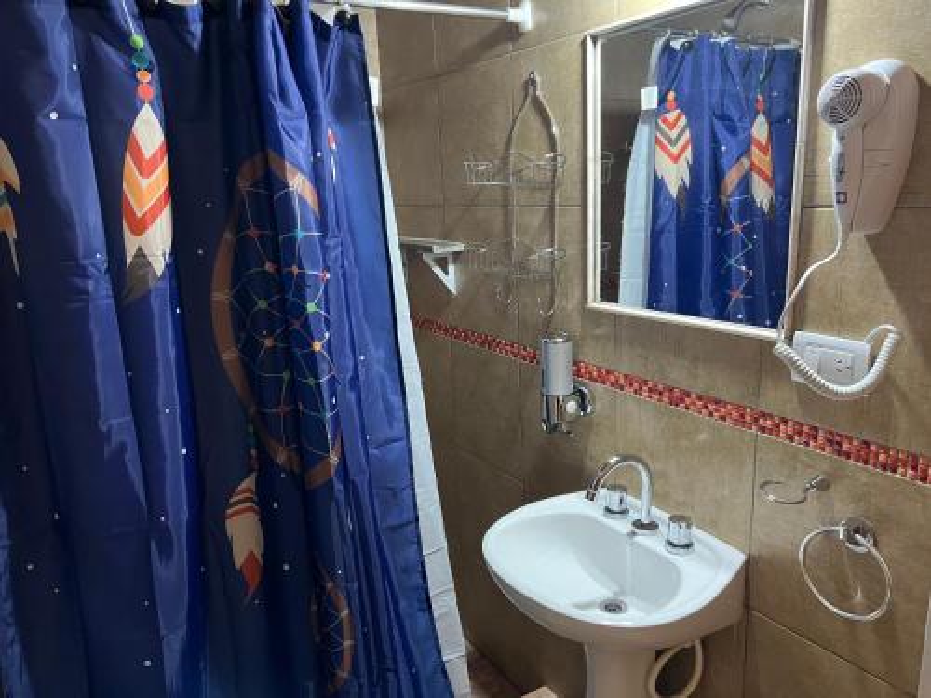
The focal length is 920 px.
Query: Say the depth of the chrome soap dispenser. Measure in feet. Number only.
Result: 5.5
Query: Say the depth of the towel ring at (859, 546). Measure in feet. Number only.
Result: 4.2
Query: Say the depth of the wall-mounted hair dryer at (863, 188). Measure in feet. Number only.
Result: 3.8
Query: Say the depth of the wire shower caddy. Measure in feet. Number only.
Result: 5.8
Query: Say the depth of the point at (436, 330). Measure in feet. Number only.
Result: 7.1
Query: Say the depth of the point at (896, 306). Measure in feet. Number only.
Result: 3.9
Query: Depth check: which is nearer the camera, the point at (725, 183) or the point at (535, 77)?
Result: point at (725, 183)
